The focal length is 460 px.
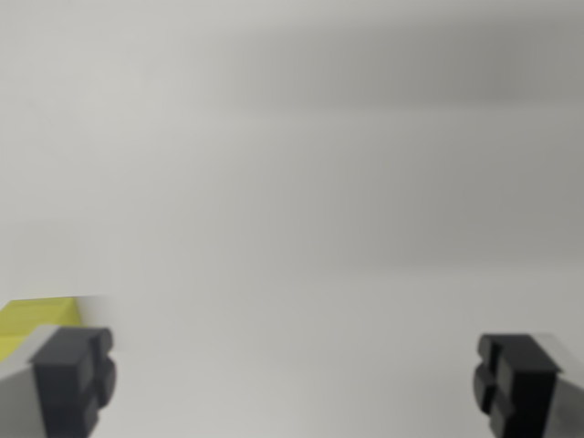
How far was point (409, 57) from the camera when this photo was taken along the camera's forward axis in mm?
312

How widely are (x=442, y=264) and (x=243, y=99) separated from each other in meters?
0.199

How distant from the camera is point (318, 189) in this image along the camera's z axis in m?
0.345

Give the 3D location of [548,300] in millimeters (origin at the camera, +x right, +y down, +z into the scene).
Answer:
(203, 65, 378)

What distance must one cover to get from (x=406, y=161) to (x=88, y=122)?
0.228 meters

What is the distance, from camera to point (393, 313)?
0.383m

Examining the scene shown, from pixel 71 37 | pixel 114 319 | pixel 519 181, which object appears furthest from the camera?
pixel 114 319

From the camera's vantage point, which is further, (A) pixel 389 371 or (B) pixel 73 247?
(A) pixel 389 371

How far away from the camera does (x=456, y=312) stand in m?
0.383

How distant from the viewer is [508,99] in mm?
322

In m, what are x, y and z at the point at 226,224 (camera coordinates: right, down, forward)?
(-0.056, 0.003, 0.355)

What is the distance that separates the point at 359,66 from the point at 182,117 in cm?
12.7

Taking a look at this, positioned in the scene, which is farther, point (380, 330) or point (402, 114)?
point (380, 330)

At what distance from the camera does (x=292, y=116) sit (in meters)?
0.326

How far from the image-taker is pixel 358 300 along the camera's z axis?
1.243ft

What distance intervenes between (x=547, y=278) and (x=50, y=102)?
39.3cm

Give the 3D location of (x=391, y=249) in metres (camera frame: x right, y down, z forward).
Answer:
(0.072, 0.023, 0.363)

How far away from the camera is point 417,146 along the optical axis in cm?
33.4

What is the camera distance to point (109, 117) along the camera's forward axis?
0.325 metres

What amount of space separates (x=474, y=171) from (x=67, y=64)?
0.293 meters

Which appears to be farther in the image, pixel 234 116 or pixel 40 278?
pixel 40 278

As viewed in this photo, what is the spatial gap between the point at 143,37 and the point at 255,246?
6.54 inches

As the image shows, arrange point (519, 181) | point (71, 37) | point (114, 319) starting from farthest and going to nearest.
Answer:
point (114, 319)
point (519, 181)
point (71, 37)
